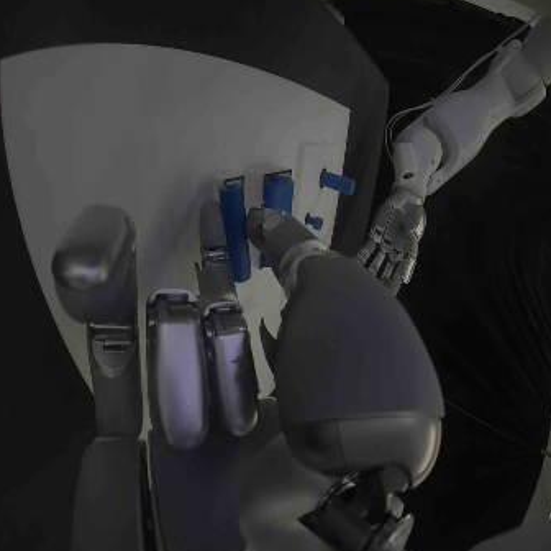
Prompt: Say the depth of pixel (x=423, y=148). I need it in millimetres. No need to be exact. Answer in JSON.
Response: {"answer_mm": 319}

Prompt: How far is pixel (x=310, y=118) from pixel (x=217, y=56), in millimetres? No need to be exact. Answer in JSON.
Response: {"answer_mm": 134}

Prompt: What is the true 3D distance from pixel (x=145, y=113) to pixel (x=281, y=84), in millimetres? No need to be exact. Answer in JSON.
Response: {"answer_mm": 127}

